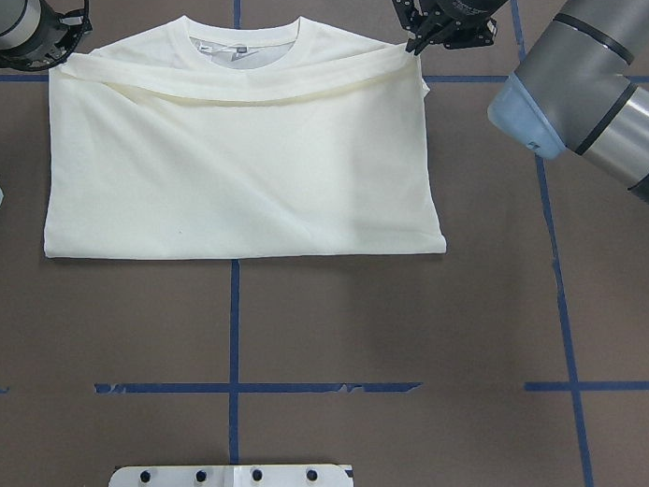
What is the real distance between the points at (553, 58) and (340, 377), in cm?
42.5
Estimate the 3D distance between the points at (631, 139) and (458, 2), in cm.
21.6
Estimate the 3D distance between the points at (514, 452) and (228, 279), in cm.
37.8
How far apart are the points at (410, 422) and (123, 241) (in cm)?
39.5
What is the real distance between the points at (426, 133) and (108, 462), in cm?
54.6
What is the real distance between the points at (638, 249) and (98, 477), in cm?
70.2
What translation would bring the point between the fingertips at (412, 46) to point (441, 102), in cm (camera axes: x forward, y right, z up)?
7.1, 5.7, -6.4
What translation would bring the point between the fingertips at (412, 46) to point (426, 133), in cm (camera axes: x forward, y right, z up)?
2.0, 2.3, -10.8
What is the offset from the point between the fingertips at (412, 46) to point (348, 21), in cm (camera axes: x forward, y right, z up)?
11.4, -6.4, 5.4
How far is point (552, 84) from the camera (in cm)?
55.6
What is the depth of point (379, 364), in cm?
76.6
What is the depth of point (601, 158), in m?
0.557
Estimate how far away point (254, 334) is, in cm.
78.0
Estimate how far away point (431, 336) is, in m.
0.785
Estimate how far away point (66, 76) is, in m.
0.829
